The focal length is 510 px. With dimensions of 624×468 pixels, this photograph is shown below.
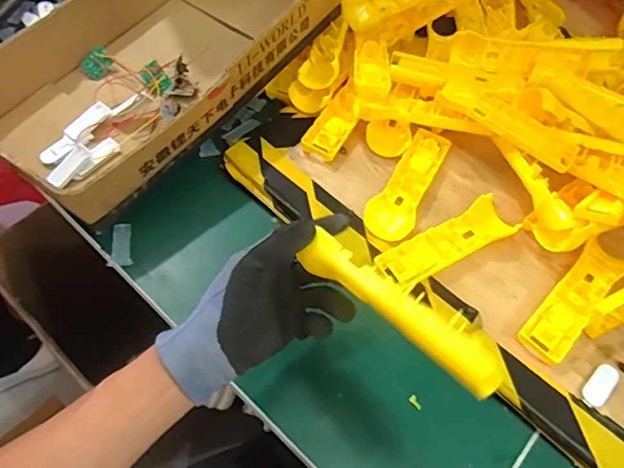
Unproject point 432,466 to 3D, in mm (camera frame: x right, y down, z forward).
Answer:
(103, 199, 439)

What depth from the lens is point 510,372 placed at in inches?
18.47

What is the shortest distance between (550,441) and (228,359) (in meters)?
0.30

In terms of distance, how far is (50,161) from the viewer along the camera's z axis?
21.80 inches

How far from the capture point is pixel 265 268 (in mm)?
363

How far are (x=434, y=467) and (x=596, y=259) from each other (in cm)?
28.0

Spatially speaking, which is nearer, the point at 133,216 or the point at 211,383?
the point at 211,383

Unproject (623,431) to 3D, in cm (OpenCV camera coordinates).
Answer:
(27.5, 17.4, 45.2)

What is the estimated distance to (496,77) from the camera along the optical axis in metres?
0.63

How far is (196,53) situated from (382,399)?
470 mm

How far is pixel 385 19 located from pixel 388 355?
1.429 feet

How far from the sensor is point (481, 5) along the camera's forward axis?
782 millimetres

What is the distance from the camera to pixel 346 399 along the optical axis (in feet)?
1.53

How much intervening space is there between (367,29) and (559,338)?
1.427 feet

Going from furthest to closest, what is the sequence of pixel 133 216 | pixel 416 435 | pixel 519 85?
pixel 519 85 > pixel 133 216 > pixel 416 435

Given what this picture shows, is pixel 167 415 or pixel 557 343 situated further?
pixel 557 343

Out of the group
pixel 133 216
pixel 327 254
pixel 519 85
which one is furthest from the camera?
pixel 519 85

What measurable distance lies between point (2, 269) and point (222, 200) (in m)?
0.40

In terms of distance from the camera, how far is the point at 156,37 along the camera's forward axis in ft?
2.15

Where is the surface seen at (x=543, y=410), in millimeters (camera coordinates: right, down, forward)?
(206, 157, 456)

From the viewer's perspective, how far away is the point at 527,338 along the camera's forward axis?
1.594ft

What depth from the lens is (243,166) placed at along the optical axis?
576 millimetres

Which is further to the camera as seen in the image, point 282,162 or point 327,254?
point 282,162
